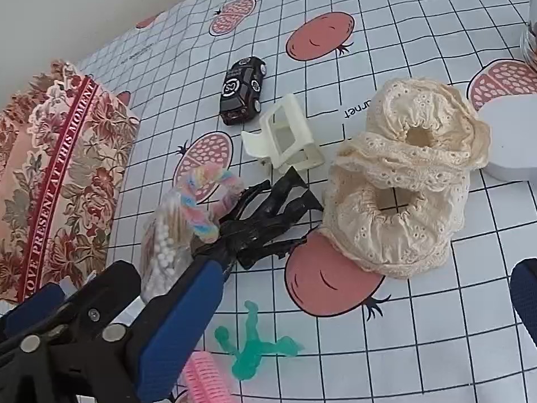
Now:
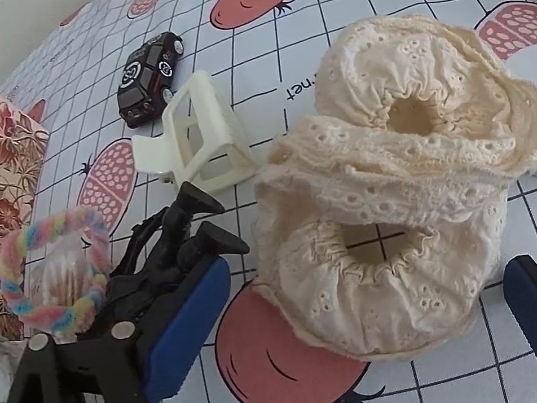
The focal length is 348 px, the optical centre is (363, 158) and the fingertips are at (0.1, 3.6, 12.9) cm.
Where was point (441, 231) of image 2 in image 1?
[428, 198]
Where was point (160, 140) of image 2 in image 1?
[258, 135]
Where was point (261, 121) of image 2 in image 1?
[327, 130]
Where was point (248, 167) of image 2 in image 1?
[318, 158]
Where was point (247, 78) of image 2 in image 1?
[317, 100]
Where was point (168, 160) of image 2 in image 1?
[266, 149]
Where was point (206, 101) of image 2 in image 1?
[296, 115]
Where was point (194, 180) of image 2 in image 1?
[290, 164]
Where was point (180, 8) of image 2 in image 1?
[259, 35]
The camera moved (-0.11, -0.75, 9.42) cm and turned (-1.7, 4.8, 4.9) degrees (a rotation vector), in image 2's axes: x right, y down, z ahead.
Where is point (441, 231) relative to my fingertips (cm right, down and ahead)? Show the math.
Match in image 1: (428, 198)
Lens distortion: small
Corrected for the turn = (428, 198) rotated by (1.7, -4.8, -4.9) degrees = (401, 183)
Parallax in y = 183 - 231 = -48 px
Pixels from centre = 183 - 158 = 25 px
Depth = (focal length × move down - pixels from centre × move ahead) / parallax = (348 × (-0.75) - 25 × 9.42) / (-48) = (-261 - 235.5) / (-48) = -496.5 / (-48) = 10.3 cm
Right of the camera = (x - centre x) × depth / focal length = (441 - 363) × 10.3 / 348 = 2.3 cm
Down from the camera = (y - centre y) × depth / focal length = (231 - 158) × 10.3 / 348 = 2.2 cm
Offset = (right, down, depth) - fingertips = (2.3, 2.2, 10.3) - (0.1, 3.6, 12.9) = (2.2, -1.4, -2.6) cm
Would closing now pinch that exact spot? no
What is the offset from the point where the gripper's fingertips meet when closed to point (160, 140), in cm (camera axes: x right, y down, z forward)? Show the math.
Match in image 1: (258, 135)
Lens distortion: too large to triangulate
Estimated depth ≈ 14.3 cm
Right of the camera ≈ -9.5 cm
Down from the camera ≈ -0.8 cm
Offset = (right, down, depth) - fingertips = (-9.5, -0.8, 14.3) - (0.1, 3.6, 12.9) = (-9.6, -4.4, 1.4) cm
Would closing now pinch that exact spot? no
